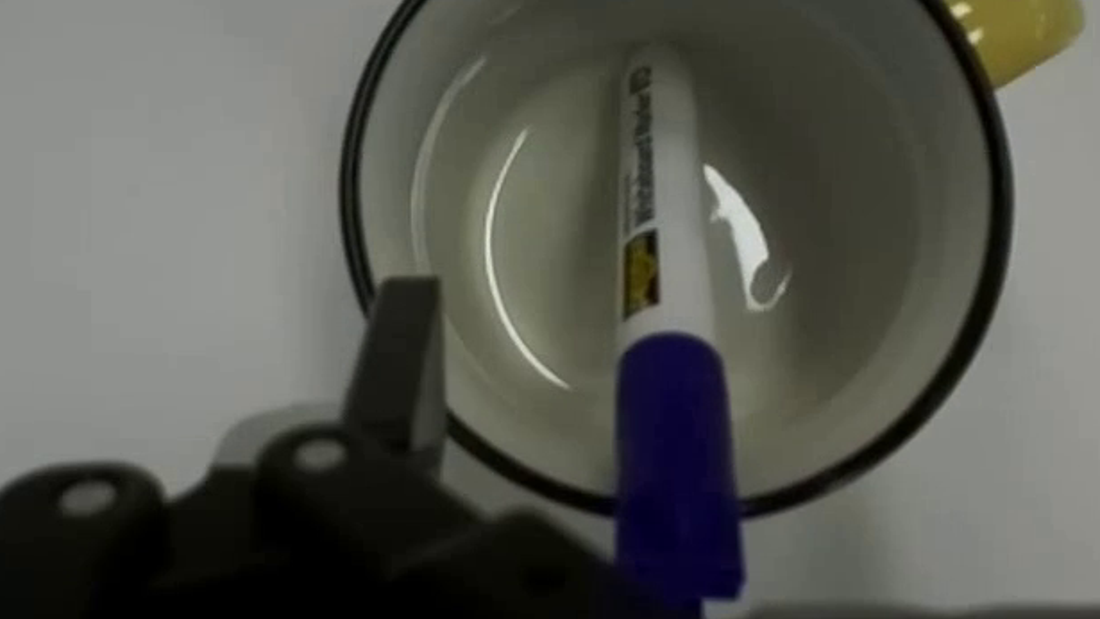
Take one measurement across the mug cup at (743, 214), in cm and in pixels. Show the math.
Real span ≈ 9.6 cm
Edges: (352, 102), (999, 288)
Apparent span = √((999 - 352)² + (288 - 102)²) = 673 px
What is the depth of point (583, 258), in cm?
25.5
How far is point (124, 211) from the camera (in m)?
0.279
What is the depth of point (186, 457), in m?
0.270
